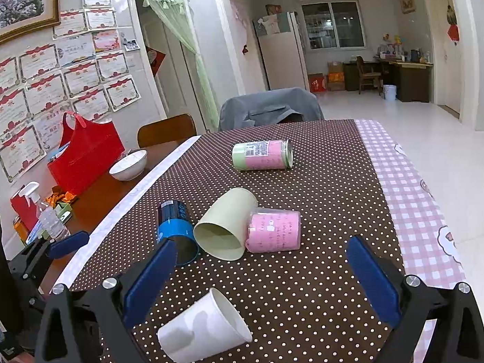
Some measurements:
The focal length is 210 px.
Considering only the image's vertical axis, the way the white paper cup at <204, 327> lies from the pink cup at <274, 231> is down.
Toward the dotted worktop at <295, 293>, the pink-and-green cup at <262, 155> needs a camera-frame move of 1.6 in to the right, 7.7 in down and 9.1 in back.
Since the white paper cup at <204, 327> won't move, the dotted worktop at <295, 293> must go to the left in the image to meet it.
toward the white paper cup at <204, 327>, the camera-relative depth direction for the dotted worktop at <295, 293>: closer
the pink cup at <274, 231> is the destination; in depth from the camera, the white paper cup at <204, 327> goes farther
